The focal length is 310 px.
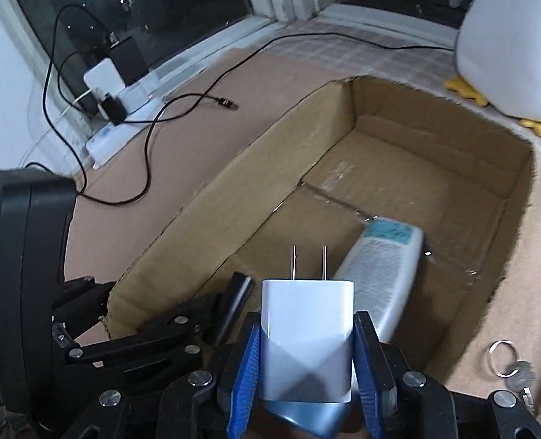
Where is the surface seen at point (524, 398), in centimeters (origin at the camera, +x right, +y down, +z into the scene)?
(15.4, 10.9, 11.4)

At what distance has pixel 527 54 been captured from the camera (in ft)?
0.57

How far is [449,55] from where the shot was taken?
1.084ft

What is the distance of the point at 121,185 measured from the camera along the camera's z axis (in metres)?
0.32

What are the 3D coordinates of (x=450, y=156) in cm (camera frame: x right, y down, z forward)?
(14.1, -5.3, 20.9)

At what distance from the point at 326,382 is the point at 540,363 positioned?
0.16 m

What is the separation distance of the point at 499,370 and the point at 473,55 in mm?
297

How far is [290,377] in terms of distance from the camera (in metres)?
0.10

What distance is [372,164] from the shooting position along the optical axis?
0.24 meters

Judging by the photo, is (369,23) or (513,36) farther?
(369,23)

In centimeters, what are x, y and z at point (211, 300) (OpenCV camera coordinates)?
(-3.8, 5.0, 18.4)

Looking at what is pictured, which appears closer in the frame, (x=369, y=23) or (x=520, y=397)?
(x=520, y=397)

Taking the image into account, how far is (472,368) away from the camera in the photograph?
0.454 feet

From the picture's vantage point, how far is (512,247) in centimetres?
11.4

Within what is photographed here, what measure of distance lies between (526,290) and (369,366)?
6.51 inches

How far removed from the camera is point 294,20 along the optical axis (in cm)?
49.2

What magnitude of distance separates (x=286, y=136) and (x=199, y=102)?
21.5 centimetres

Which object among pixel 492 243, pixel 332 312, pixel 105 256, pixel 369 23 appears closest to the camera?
pixel 332 312

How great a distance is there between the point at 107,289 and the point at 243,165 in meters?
0.12

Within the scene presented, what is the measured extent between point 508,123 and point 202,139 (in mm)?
333

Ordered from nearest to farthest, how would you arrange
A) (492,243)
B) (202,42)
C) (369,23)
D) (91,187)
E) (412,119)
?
(492,243) < (412,119) < (91,187) < (369,23) < (202,42)

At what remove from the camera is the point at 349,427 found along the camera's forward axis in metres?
0.14

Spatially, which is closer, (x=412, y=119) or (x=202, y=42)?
(x=412, y=119)
